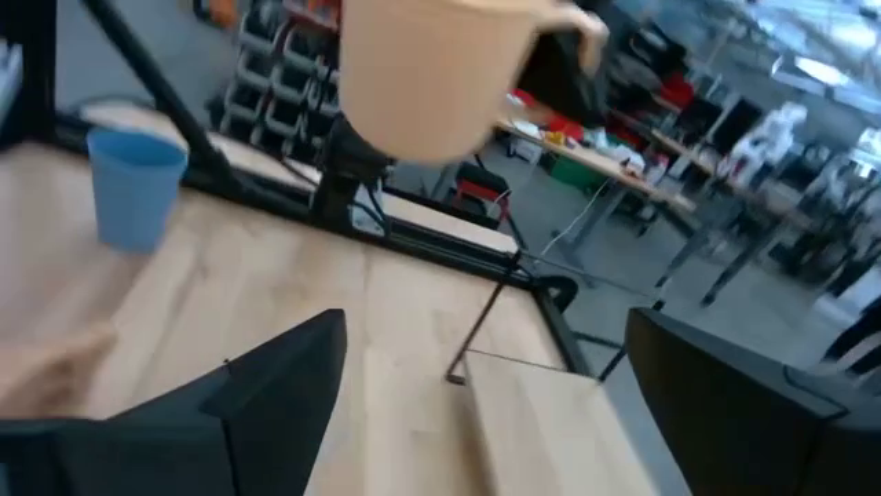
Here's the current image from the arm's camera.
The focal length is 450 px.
<question>If a vertical line is drawn on the image halfway between the blue cup and the tan mug, is the blue cup to its right or left?</question>
<answer>Left.</answer>
<question>Discarding the one that sits lower in the picture, which of the blue cup or the tan mug is kept?</question>
<answer>The tan mug.</answer>
<question>If you scatter-plot the objects' pixel coordinates on matplotlib's default y-up axes without inverting them, which of the tan mug or the blue cup is plotted lower?</question>
<answer>The tan mug.</answer>
<question>A speaker who always confuses left and right asks for 'the left one' of the blue cup and the tan mug in this picture. Which do they actually want, the tan mug or the blue cup?</question>
<answer>The tan mug.</answer>
<question>If a depth cutoff kept only the closer of the blue cup and the tan mug, would the blue cup be kept?</question>
<answer>No.</answer>
